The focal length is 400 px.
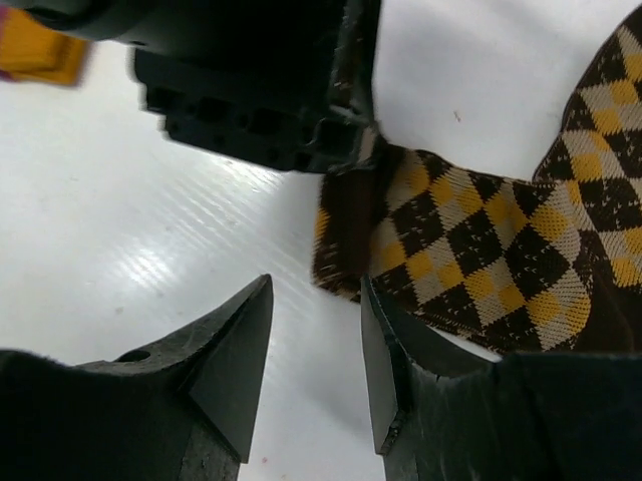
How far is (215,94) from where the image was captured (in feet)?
0.34

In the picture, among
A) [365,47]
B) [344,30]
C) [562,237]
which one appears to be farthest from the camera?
[562,237]

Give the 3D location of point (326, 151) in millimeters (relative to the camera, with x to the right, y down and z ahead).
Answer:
(-1, -23, 107)

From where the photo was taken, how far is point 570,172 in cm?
18.4

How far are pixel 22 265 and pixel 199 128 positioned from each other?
0.568ft

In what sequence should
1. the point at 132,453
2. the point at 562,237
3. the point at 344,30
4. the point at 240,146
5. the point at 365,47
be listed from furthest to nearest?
the point at 562,237 → the point at 365,47 → the point at 240,146 → the point at 344,30 → the point at 132,453

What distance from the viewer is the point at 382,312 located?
104 millimetres

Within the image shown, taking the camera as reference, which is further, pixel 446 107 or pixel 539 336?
pixel 446 107

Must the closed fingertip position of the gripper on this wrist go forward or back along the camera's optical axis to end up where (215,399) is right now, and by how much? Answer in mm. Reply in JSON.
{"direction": "back", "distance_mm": 70}

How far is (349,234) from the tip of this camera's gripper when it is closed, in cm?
4.0

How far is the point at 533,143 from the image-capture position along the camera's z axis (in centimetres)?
20.1

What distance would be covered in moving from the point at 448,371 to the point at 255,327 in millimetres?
67

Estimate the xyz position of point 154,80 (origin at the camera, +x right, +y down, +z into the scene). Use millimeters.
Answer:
(-49, -45, 110)

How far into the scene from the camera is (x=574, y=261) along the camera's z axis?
0.17 metres

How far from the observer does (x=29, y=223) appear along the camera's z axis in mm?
218

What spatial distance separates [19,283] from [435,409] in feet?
0.81

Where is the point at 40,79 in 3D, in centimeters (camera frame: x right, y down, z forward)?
(-16.8, -9.3, 22.7)

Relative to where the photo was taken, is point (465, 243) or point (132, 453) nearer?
point (132, 453)

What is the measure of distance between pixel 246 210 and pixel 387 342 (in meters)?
0.14

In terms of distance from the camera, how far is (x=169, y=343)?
0.277ft

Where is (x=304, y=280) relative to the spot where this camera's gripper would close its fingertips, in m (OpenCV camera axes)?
(-0.007, 0.003, 0.051)

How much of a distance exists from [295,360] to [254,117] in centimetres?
13.2

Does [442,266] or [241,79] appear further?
[442,266]

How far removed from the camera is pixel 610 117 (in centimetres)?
18.8

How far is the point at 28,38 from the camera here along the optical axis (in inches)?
8.71

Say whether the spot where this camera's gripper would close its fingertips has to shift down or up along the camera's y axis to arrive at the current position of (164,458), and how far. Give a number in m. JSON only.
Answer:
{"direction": "down", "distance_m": 0.017}

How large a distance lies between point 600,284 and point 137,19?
7.75 inches
